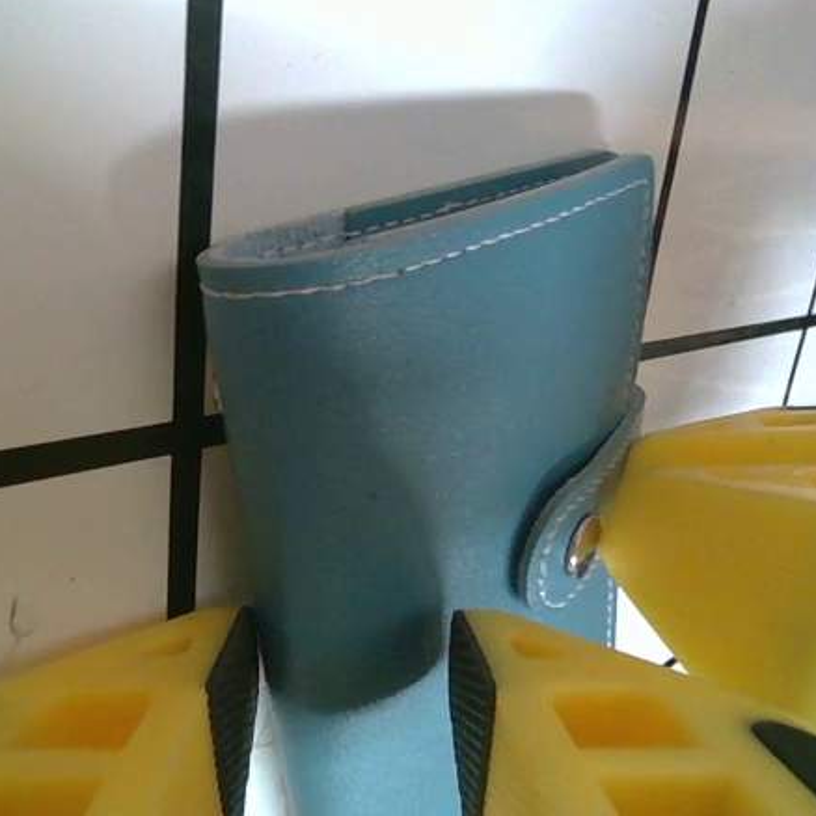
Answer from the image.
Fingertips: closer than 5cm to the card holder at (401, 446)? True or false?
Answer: true
